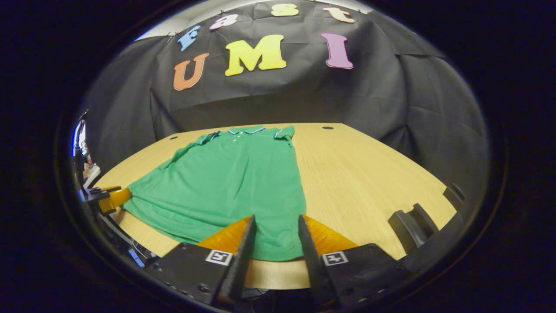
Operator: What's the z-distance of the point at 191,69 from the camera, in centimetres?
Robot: 59.5 cm
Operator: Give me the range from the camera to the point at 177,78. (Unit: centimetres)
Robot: 61.2 cm
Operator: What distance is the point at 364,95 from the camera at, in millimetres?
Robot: 595 mm
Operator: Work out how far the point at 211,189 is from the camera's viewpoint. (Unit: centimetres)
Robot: 23.2 cm
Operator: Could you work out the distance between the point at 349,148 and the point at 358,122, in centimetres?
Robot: 42.0 cm
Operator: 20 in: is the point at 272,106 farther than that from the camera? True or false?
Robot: true
